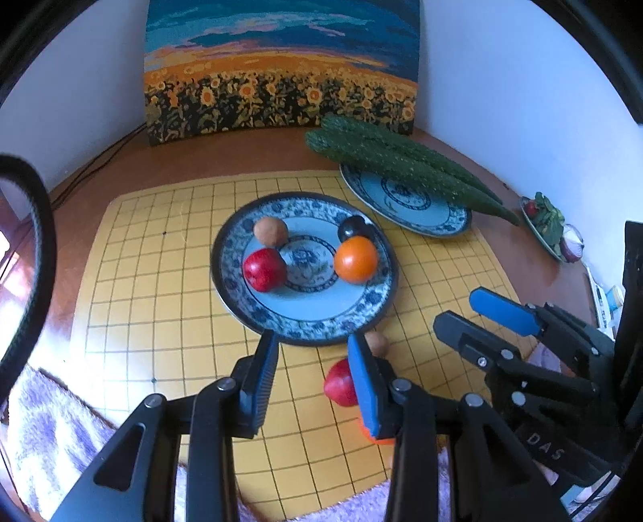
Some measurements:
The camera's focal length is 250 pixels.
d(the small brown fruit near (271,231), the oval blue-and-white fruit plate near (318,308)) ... 6.8 cm
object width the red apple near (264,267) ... 2.9 cm
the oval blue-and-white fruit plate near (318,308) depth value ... 17.7 cm
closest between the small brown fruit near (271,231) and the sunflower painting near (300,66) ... the small brown fruit
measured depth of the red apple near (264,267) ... 15.8 cm
